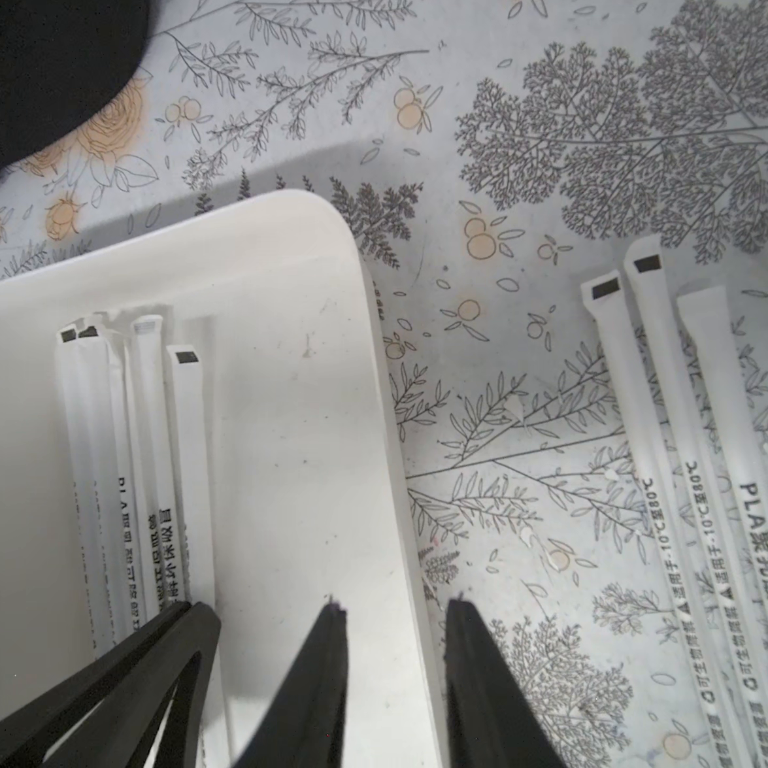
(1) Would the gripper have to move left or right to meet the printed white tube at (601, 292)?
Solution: Right
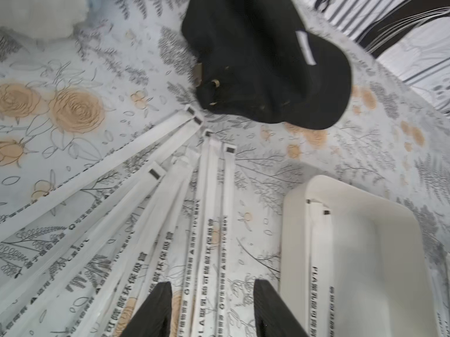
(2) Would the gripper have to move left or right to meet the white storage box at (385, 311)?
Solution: Right
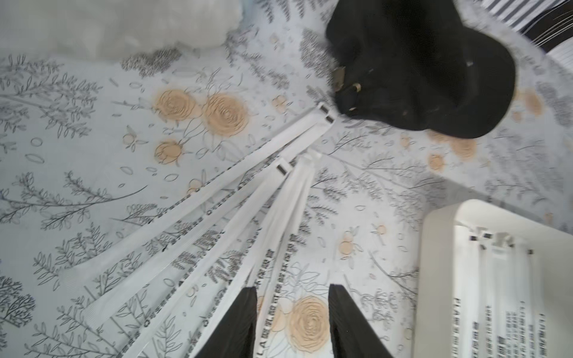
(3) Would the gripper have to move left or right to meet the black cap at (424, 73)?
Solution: Right
